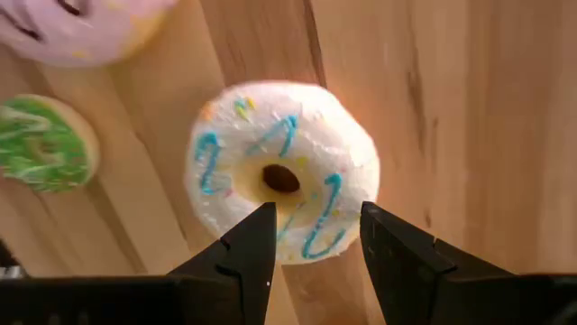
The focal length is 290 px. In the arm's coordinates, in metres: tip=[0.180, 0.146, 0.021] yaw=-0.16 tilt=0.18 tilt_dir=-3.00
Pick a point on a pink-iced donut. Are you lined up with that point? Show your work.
Pink-iced donut: pixel (67, 32)
Where the gripper would land: (321, 208)
Gap right in the image ≈ -0.090 m
Gap up in the image ≈ 0.061 m
Image right, in the arm's axes = (cos(yaw), sin(yaw)) = (cos(-0.16), sin(-0.16)) = (0.987, -0.159)
Image up, in the arm's axes = (-sin(yaw), cos(yaw)) = (0.159, 0.987)
Move = gap right * image right + gap up * image up = -0.090 * (0.987, -0.159) + 0.061 * (0.159, 0.987) = (-0.079, 0.075) m
Goal = tip + move = (0.180, 0.146) + (-0.079, 0.075) = (0.101, 0.221) m
Length of the move = sqrt((-0.079)^2 + 0.075^2) = 0.109 m
Lined up (within 0.02 m)? 0.109 >= 0.02, so no
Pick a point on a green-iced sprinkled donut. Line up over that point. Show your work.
Green-iced sprinkled donut: pixel (42, 150)
Where the gripper would land: (321, 208)
Gap right in the image ≈ -0.133 m
Gap up in the image ≈ 0.011 m
Image right, in the arm's axes = (cos(yaw), sin(yaw)) = (cos(-0.16), sin(-0.16)) = (0.987, -0.159)
Image up, in the arm's axes = (-sin(yaw), cos(yaw)) = (0.159, 0.987)
Move = gap right * image right + gap up * image up = -0.133 * (0.987, -0.159) + 0.011 * (0.159, 0.987) = (-0.130, 0.032) m
Goal = tip + move = (0.180, 0.146) + (-0.130, 0.032) = (0.050, 0.178) m
Length of the move = sqrt((-0.130)^2 + 0.032^2) = 0.134 m
Lined up before the move (within 0.02 m)? 0.134 >= 0.02, so no
